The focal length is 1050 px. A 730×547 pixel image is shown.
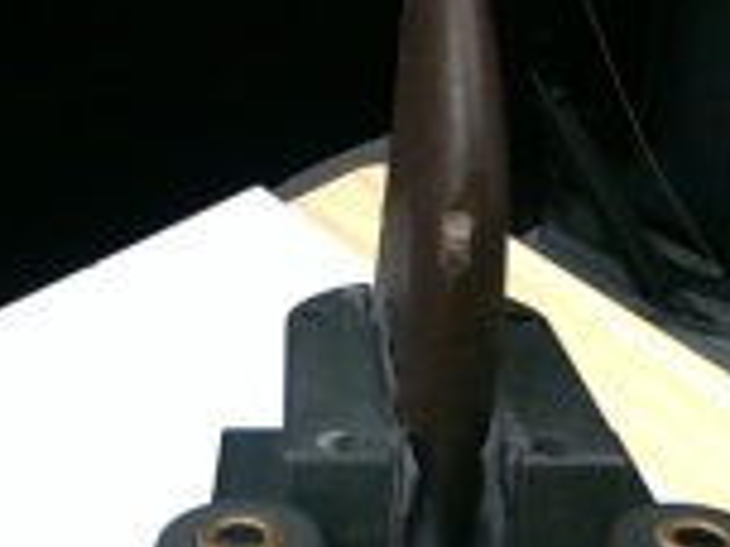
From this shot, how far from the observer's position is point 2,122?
3.751 feet

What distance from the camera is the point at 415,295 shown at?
82mm

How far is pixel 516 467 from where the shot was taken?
0.249 ft

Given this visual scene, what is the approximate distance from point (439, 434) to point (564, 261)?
1.572 metres

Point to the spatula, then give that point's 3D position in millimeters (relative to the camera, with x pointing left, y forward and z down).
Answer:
(444,170), at (-6, 81, -8)

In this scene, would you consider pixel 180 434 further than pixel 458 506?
Yes

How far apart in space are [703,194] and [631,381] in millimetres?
1059

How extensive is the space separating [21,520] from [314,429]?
0.437 meters

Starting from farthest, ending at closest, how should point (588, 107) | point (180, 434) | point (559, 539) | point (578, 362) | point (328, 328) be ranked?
point (588, 107), point (578, 362), point (180, 434), point (328, 328), point (559, 539)

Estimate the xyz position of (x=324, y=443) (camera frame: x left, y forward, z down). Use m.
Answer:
(0.003, 0.078, 0.013)

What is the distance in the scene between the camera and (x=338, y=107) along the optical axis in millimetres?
1431

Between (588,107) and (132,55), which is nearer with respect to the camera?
(132,55)

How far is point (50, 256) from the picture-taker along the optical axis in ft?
4.141

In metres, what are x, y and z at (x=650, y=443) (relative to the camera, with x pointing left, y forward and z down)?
(-0.138, 0.513, 0.083)

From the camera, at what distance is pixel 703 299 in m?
1.566

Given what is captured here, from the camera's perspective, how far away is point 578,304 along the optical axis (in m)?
0.595

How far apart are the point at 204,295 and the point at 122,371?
0.070m

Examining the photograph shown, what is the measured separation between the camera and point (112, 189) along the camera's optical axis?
1270 mm
